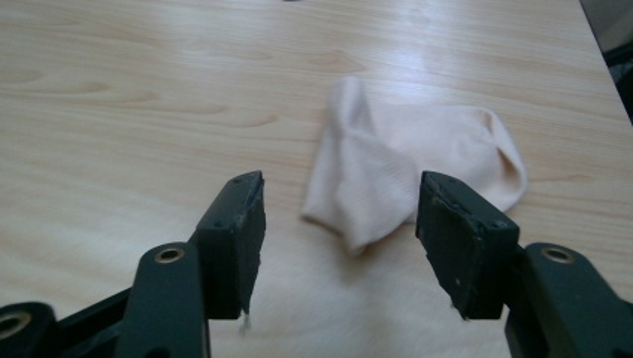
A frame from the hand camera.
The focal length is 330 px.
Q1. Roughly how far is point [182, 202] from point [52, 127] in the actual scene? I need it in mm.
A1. 103 mm

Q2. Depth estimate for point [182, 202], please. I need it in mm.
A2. 164 mm

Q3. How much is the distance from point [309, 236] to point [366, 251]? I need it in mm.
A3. 27 mm

